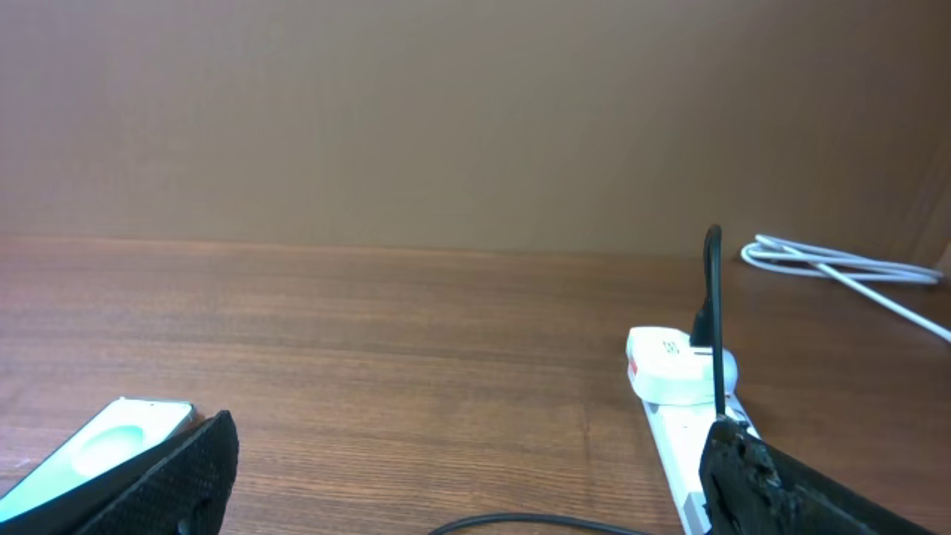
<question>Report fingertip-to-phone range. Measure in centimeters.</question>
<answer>about 35.2 centimetres</answer>
